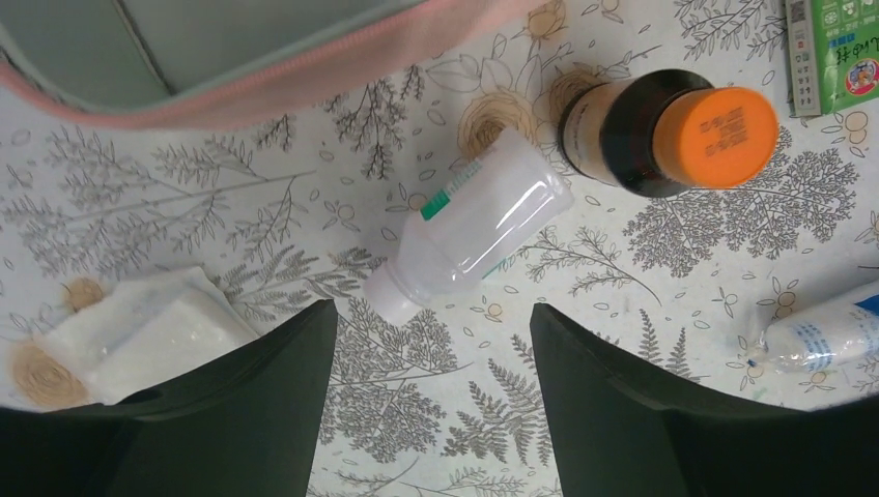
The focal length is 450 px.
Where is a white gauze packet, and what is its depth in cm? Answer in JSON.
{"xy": [166, 325], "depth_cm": 22.8}
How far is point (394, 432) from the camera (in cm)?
26.4
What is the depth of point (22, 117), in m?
0.209
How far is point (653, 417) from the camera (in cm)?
6.5
